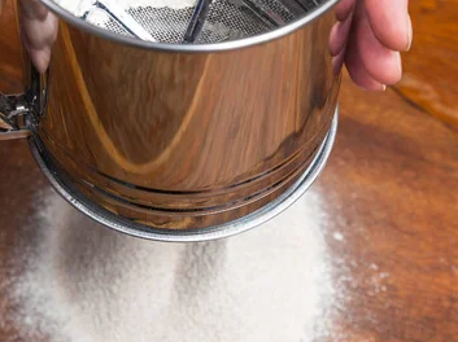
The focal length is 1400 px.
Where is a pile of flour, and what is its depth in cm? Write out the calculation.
Position in the image: (179, 308)
Opposite edges: (26, 311), (330, 308)
Size in the image = √((330 - 26)² + (311 - 308)²) = 304 px
True size ≈ 9.9 cm
Depth = focal length · true size / size in the image = 1400 · 9.9 / 304 = 45.6 cm
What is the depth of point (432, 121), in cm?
50.4
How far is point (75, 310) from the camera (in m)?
0.455
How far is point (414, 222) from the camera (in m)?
0.479
